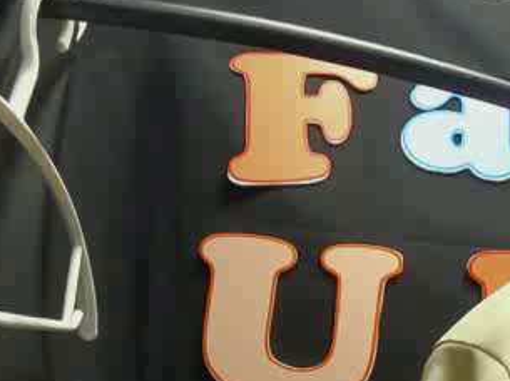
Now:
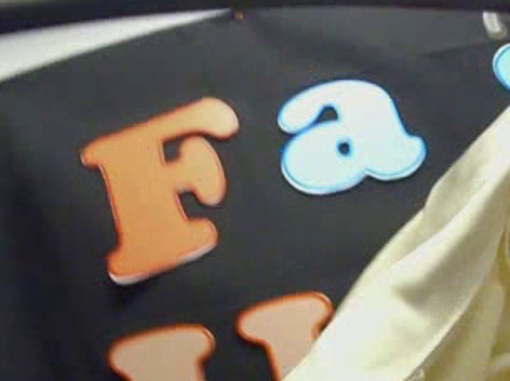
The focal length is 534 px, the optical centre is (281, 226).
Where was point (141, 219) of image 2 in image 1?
[268, 135]
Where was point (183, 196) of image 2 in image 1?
[310, 127]
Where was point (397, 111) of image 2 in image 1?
out of view
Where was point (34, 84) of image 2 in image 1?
out of view
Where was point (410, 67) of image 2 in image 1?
out of view
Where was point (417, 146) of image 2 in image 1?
out of view
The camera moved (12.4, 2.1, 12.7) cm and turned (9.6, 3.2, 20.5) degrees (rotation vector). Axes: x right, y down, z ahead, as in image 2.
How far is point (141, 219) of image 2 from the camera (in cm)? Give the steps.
In image 1: (268, 135)
Lens distortion: too large to triangulate
Estimated depth ≈ 90.0 cm
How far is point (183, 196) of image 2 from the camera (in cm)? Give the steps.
In image 1: (310, 127)
Lens distortion: too large to triangulate
Estimated depth ≈ 91.7 cm
